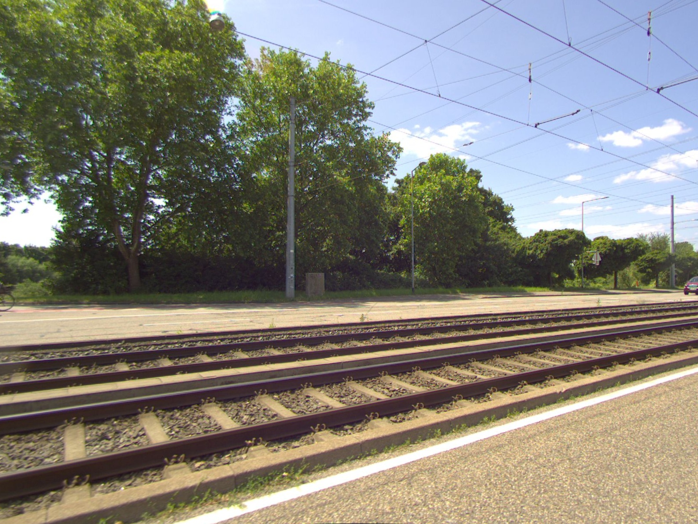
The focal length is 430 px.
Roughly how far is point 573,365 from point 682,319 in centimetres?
1090

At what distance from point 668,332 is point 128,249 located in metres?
28.8

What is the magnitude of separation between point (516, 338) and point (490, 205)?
110 ft

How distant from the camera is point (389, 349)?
859 centimetres

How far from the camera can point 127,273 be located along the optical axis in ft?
92.0

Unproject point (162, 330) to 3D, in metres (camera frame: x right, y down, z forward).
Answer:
(-4.61, 1.64, 10.78)

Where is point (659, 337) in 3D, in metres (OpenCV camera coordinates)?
(8.00, 1.86, 10.82)

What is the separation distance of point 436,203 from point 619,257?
2698 cm

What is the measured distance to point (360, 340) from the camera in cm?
1004

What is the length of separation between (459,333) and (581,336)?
291cm

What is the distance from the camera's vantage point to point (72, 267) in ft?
87.7

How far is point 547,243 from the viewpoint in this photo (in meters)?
39.0

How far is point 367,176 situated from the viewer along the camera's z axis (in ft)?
93.4

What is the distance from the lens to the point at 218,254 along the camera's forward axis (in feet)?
108

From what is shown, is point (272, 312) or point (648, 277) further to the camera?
point (648, 277)

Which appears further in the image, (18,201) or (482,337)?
(18,201)

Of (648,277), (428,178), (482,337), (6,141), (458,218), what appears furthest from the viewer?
(648,277)

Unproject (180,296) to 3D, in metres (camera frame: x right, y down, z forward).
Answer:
(-9.72, 1.90, 25.12)

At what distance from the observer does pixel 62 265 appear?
2794 centimetres

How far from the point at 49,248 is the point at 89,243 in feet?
6.78

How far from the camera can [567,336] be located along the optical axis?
10.6 metres

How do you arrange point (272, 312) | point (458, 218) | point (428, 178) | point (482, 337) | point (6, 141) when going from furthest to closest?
point (428, 178), point (458, 218), point (6, 141), point (272, 312), point (482, 337)
